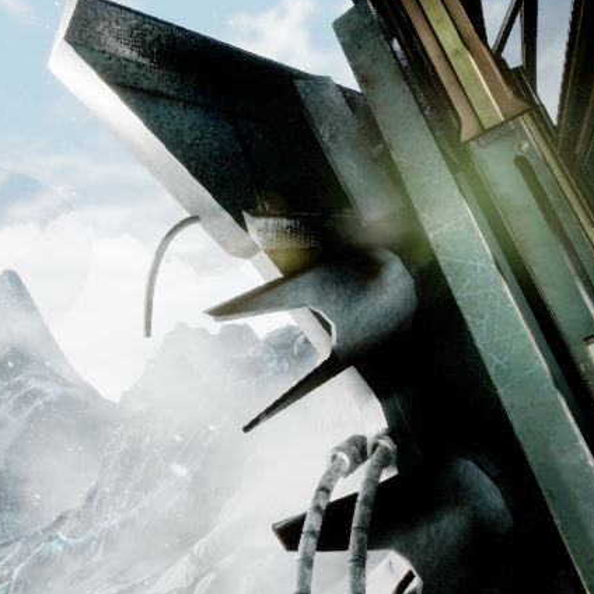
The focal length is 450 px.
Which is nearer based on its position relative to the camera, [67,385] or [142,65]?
[142,65]

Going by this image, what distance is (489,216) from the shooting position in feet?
6.30

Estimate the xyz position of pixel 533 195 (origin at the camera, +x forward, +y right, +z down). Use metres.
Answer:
(1.02, 0.57, -0.25)

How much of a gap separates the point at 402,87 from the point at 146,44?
80 centimetres

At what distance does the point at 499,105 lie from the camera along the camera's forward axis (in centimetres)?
104

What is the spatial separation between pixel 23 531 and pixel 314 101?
42825mm

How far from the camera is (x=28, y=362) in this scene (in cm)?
5742

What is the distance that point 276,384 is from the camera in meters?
16.6

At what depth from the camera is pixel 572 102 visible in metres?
4.87

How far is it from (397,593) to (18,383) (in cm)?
5928

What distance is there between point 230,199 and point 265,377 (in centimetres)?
1617

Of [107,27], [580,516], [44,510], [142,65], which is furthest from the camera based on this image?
[44,510]

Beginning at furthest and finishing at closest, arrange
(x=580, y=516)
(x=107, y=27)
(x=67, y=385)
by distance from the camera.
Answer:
1. (x=67, y=385)
2. (x=107, y=27)
3. (x=580, y=516)

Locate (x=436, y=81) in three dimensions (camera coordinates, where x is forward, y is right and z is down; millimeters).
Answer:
(1108, 372, -574)

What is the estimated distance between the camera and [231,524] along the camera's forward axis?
10.9 m

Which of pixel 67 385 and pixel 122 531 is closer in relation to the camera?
pixel 122 531

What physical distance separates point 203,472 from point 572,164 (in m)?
12.6

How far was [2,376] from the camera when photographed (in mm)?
54352

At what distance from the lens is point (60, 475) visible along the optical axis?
4021cm

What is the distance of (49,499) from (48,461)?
336cm

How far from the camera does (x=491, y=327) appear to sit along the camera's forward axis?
1.20 meters

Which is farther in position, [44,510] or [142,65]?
[44,510]

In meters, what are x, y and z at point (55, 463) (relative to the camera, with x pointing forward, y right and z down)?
(40.81, -19.99, 13.43)
